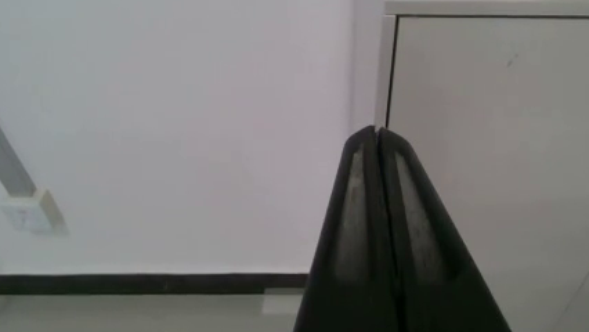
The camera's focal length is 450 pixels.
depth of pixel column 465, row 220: 13 in.
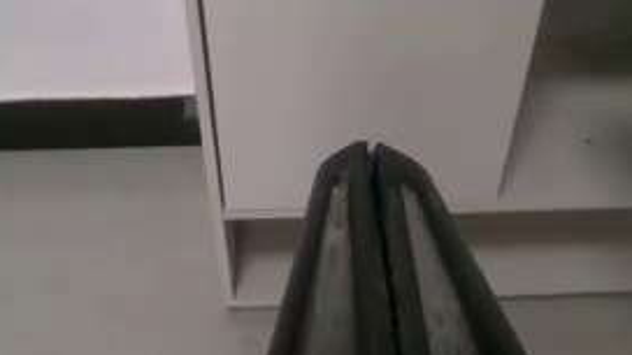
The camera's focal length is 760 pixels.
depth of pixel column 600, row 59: 25 in.
